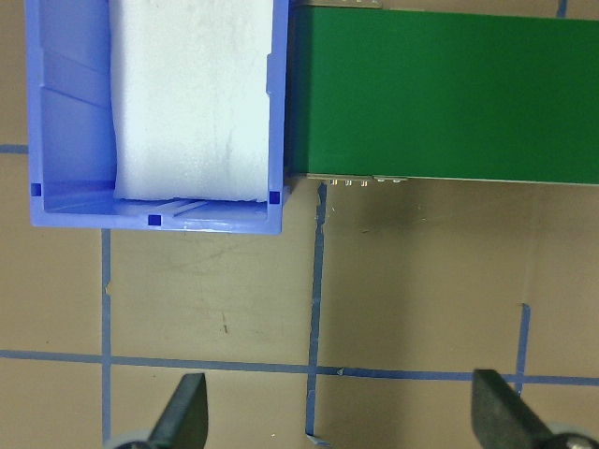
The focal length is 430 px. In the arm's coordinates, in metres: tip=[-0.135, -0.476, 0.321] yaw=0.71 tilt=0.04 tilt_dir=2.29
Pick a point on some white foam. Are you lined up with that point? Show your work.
White foam: pixel (190, 98)
Where the gripper would land: (315, 255)
Gap right in the picture ≈ -0.123 m
Gap up in the picture ≈ 0.167 m
Picture right, in the arm's axes = (cos(yaw), sin(yaw)) = (cos(0.71), sin(0.71)) = (0.758, 0.652)
Picture up, in the arm's axes = (-sin(yaw), cos(yaw)) = (-0.652, 0.758)
Move = gap right × picture right + gap up × picture up = -0.123 × (0.758, 0.652) + 0.167 × (-0.652, 0.758) = (-0.202, 0.046) m
Goal = tip + move = (-0.135, -0.476) + (-0.202, 0.046) = (-0.337, -0.430) m
Length of the move = √((-0.202)² + 0.046²) = 0.207 m
Lined up (within 0.02 m)? 0.207 ≥ 0.02, so no
